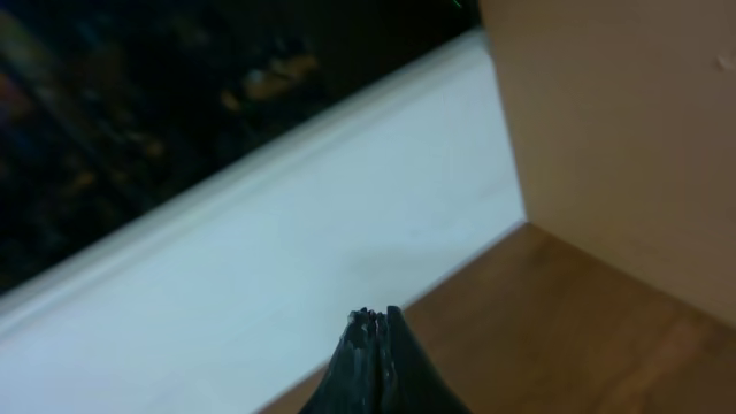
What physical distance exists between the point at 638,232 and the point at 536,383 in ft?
0.874

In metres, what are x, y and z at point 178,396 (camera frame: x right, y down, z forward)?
(-0.279, 0.287, 0.556)

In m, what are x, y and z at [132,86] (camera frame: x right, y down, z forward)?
(-1.000, -0.511, 1.598)

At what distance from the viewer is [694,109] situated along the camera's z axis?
0.393 m

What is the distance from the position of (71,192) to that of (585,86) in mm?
1952

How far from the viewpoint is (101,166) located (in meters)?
1.641

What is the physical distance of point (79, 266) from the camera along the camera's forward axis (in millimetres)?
454

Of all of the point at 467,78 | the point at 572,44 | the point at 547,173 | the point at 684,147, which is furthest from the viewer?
the point at 547,173

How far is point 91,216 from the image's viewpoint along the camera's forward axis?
1.690 metres

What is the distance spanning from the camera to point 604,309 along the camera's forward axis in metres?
0.575

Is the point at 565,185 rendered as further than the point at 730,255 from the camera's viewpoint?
Yes

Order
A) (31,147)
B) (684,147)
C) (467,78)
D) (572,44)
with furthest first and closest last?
(31,147), (467,78), (572,44), (684,147)

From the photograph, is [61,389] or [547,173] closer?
[61,389]

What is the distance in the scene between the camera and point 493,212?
2.356ft

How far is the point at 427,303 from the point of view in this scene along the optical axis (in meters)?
0.703

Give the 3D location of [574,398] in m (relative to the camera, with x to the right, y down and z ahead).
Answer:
(0.281, 0.259, 0.494)

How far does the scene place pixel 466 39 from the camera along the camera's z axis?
1.922 ft

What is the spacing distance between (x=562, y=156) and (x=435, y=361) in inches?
15.22

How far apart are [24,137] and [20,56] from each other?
0.312m

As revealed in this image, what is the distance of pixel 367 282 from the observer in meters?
0.639

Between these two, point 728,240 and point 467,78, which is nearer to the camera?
point 728,240

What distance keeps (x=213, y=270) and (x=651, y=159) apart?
591 millimetres

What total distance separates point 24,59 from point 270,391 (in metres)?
1.669
